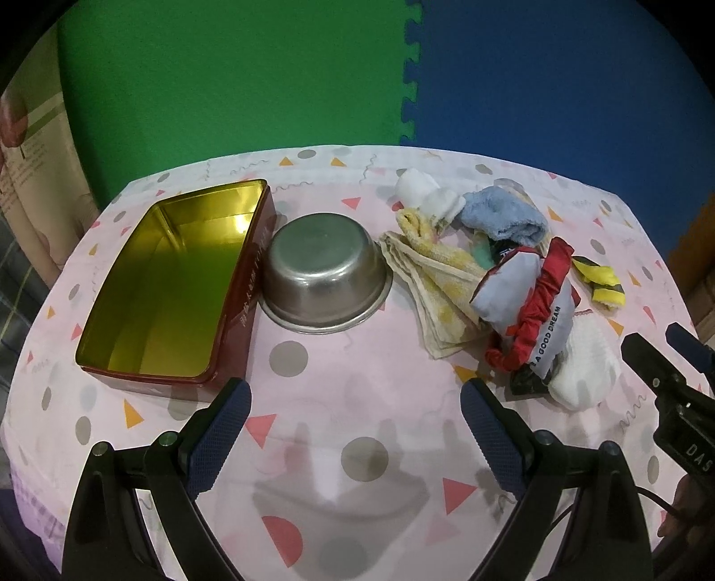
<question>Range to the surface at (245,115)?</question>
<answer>38.0cm</answer>
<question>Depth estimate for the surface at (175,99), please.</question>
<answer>33.1cm</answer>
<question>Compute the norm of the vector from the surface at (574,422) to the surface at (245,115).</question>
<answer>62.6cm</answer>
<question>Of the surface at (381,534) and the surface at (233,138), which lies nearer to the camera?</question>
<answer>the surface at (381,534)</answer>
